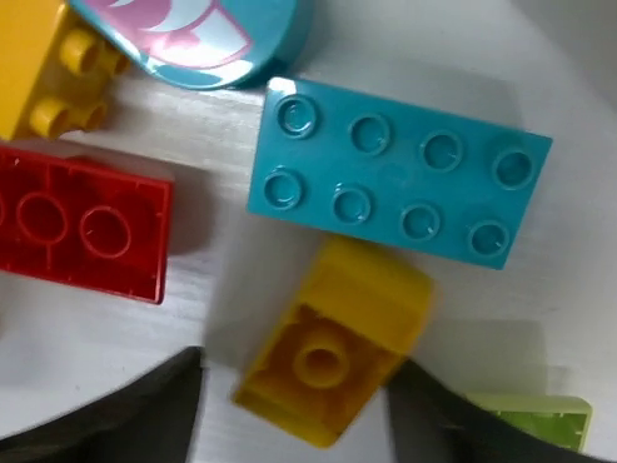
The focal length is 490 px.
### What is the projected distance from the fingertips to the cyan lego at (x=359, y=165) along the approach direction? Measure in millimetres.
12 millimetres.

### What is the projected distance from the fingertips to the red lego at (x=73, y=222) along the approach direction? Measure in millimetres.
9 millimetres.

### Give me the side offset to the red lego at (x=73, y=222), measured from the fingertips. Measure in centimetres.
5.2 centimetres to the left.

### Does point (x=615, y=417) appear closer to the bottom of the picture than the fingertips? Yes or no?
Yes.

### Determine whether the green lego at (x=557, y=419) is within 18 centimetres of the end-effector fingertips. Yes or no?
Yes.

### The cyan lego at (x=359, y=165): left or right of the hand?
Right.

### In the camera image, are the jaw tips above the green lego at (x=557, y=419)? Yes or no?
Yes.

